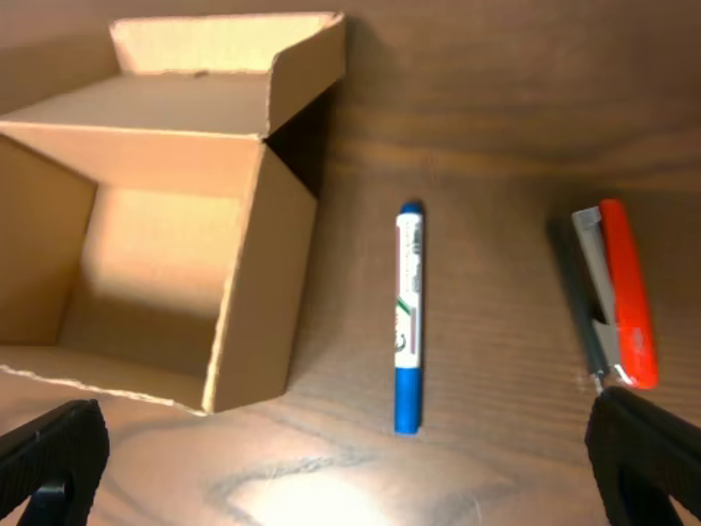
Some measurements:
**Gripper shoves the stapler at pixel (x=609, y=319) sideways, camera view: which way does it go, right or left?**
Right

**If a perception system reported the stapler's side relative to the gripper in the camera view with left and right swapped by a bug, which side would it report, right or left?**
Left

